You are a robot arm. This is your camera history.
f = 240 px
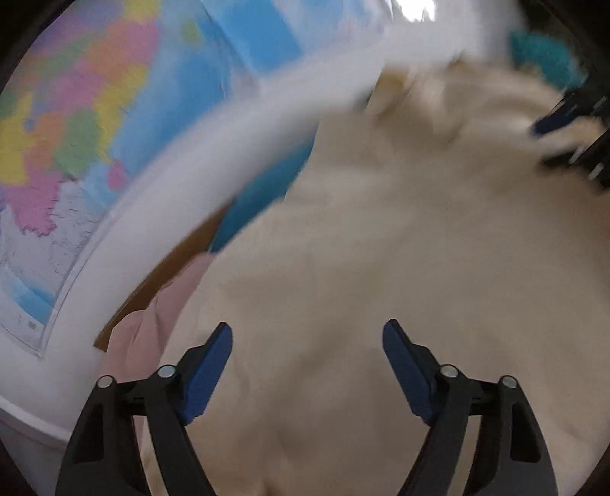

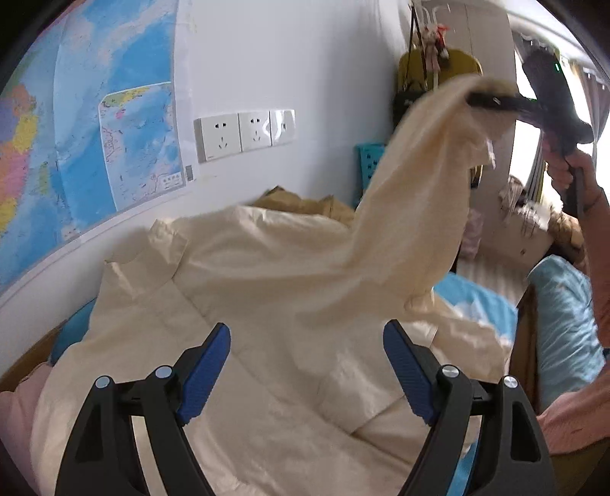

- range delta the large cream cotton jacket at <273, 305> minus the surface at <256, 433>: 11 centimeters
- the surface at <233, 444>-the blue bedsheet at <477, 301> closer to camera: the surface at <233, 444>
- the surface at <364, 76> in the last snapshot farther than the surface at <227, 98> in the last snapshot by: 28 centimeters
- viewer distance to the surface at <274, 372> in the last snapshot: 20 centimeters
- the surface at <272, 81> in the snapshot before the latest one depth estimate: 23 centimeters
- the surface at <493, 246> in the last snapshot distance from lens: 151 centimeters
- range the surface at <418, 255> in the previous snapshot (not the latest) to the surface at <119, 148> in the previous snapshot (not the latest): 33 centimeters
